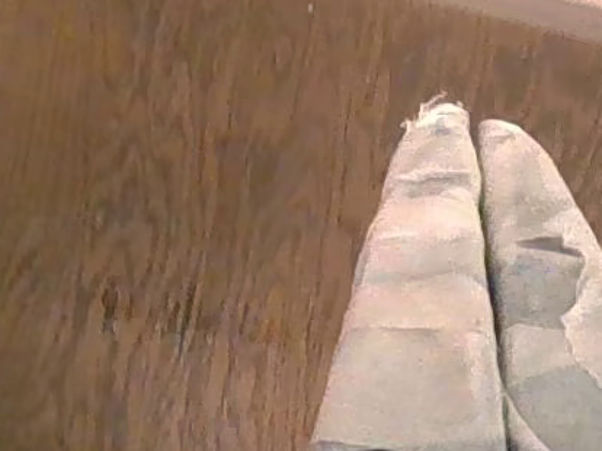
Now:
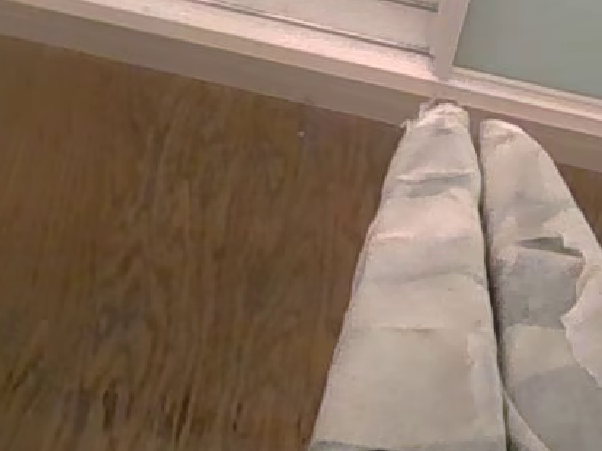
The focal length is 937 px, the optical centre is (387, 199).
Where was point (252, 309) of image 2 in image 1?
[259, 203]
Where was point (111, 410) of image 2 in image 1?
[111, 311]
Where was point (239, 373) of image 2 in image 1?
[245, 272]
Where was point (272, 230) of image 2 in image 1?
[280, 117]
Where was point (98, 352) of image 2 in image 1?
[95, 250]
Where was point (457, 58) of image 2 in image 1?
out of view
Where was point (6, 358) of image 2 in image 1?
out of view
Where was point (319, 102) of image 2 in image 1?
out of view
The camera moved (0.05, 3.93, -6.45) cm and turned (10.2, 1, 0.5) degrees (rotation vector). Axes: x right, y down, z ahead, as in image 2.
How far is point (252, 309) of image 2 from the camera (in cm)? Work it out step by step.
In image 1: (259, 203)
Lens distortion: small
With the camera's turn undone = (259, 203) rotated by (-10.2, -1, -0.5) degrees = (241, 373)
Shift in y = 373 - 309 = 64 px
Pixels from centre = 373 - 199 = 174 px
Depth = (focal length * move down - pixels from centre * move ahead) / shift = (937 * 3.93 - 174 * (-6.45)) / 64 = (3682.41 - (-1122.3)) / 64 = 4804.71 / 64 = 75.1 cm
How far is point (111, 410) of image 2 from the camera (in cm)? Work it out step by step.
In image 1: (111, 311)
Lens distortion: small
With the camera's turn undone = (111, 311) rotated by (-10.2, -1, -0.5) degrees = (84, 490)
Shift in y = 490 - 410 = 80 px
Pixels from centre = 490 - 199 = 291 px
Depth = (focal length * move down - pixels from centre * move ahead) / shift = (937 * 3.93 - 291 * (-6.45)) / 80 = (3682.41 - (-1876.95)) / 80 = 5559.36 / 80 = 69.5 cm
